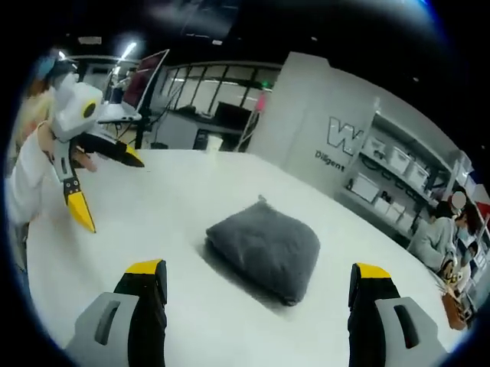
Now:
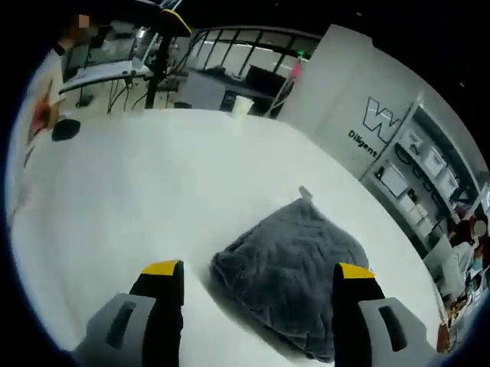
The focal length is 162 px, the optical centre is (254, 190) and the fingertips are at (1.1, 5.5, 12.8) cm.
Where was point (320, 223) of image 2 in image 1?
[273, 215]
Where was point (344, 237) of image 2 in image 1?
[292, 221]
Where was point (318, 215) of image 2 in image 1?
[272, 210]
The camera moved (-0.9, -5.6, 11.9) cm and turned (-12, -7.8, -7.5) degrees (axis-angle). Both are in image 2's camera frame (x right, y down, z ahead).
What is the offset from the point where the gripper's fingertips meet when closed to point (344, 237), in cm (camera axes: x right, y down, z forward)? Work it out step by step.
Match in image 1: (292, 221)
Lens distortion: too large to triangulate
Estimated depth ≈ 19.4 cm
Right of the camera ≈ 12.5 cm
Down from the camera ≈ 6.6 cm
From the fingertips = (right, down, depth) − fingertips = (12.5, 6.6, 19.4) − (1.1, 5.5, 12.8) = (11.4, 1.1, 6.6) cm
Between the fingers? no
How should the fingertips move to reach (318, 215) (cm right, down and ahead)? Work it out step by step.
Match in image 1: (272, 210)
Lens distortion: small
With the camera's turn undone = (272, 210) rotated by (12, 7.8, 7.5) degrees = (294, 180)
Shift in y = 180 − 215 = -35 px
Pixels from centre = 180 − 190 = -10 px
Depth = (focal length × move down − pixels from centre × move ahead) / shift = (162 × (-5.6) − (-10) × 11.9) / (-35) = (-907.2 − (-119)) / (-35) = -788.2 / (-35) = 22.5 cm
Right of the camera ≈ 9.6 cm
Down from the camera ≈ 3.8 cm
From the fingertips = (right, down, depth) − fingertips = (9.6, 3.8, 22.5) − (1.1, 5.5, 12.8) = (8.5, -1.7, 9.7) cm
Between the fingers? no
